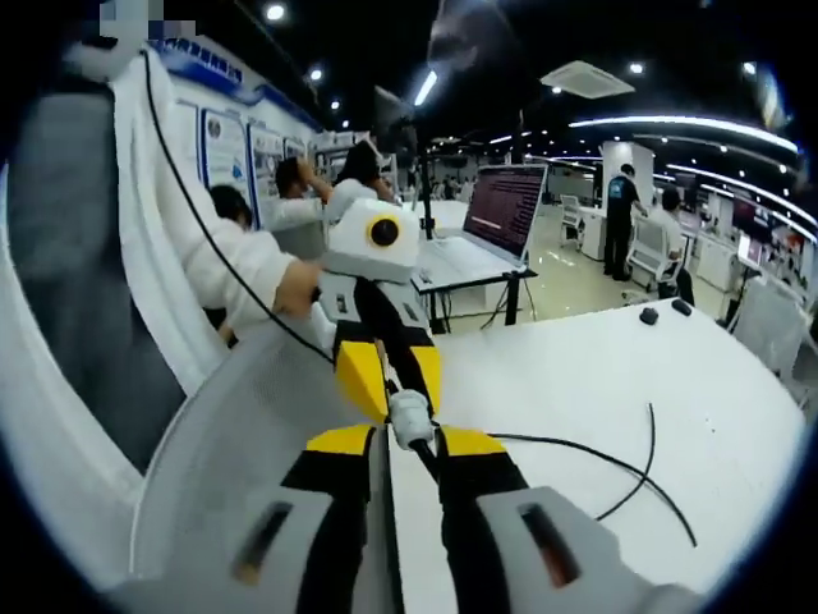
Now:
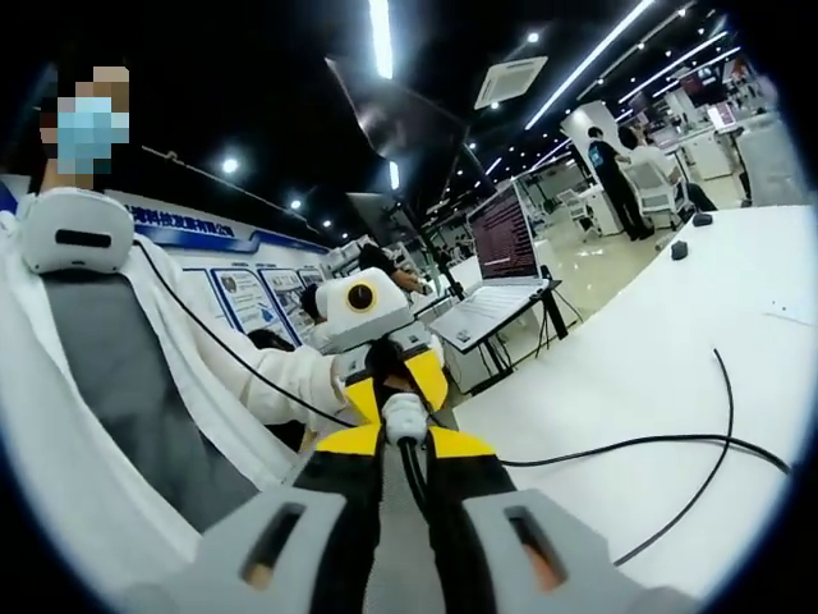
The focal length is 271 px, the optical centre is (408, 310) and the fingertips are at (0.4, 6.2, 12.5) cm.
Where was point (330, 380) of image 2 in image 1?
[280, 281]
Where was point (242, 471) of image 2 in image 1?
[168, 360]
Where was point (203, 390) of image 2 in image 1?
[149, 249]
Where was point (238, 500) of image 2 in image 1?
[160, 400]
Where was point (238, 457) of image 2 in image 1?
[167, 342]
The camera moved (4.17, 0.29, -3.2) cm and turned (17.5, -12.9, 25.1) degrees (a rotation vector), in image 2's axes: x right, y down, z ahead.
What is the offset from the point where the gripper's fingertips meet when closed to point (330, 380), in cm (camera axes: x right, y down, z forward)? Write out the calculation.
In image 1: (280, 281)
Lens distortion: too large to triangulate
Depth by eye ≈ 32.6 cm
Right of the camera ≈ -10.0 cm
Down from the camera ≈ 8.9 cm
Offset = (right, down, depth) - fingertips = (-10.0, 8.9, 32.6) - (0.4, 6.2, 12.5) = (-10.4, 2.7, 20.1) cm
If I closed now, would that point be between the fingertips? no
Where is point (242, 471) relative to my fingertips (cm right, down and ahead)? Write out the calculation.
In image 1: (168, 360)
Lens distortion: too large to triangulate
Depth by eye ≈ 19.4 cm
Right of the camera ≈ -16.5 cm
Down from the camera ≈ 16.0 cm
Offset = (right, down, depth) - fingertips = (-16.5, 16.0, 19.4) - (0.4, 6.2, 12.5) = (-16.9, 9.8, 6.9) cm
If I closed now, would that point be between the fingertips? no
